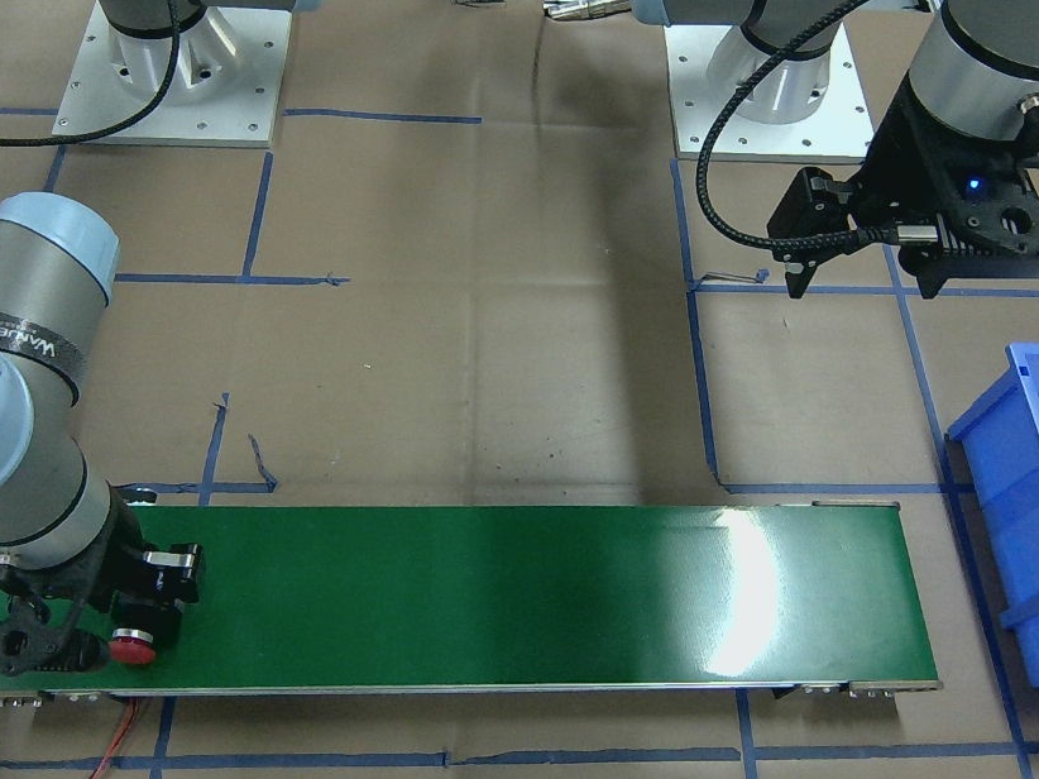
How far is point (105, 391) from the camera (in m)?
0.89
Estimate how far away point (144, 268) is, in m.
0.96
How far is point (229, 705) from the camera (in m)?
0.74
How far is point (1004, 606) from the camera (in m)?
0.82
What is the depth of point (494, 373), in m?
0.92
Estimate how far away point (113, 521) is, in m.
0.57
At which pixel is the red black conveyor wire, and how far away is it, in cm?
(130, 706), 73.3 cm
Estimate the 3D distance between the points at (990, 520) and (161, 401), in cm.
82.8
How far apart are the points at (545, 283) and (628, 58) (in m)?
0.36
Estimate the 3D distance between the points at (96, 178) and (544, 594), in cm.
71.8
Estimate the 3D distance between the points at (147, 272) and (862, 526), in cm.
77.4
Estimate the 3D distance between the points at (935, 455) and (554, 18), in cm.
72.5
